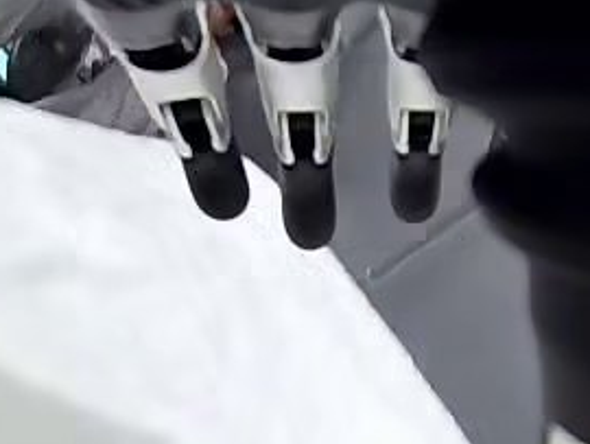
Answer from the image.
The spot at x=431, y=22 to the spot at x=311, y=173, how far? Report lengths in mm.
About 126 mm.
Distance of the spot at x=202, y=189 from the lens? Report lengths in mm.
About 177 mm.
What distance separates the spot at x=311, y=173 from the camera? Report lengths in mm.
About 185 mm.
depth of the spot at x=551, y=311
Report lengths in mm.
About 56 mm.
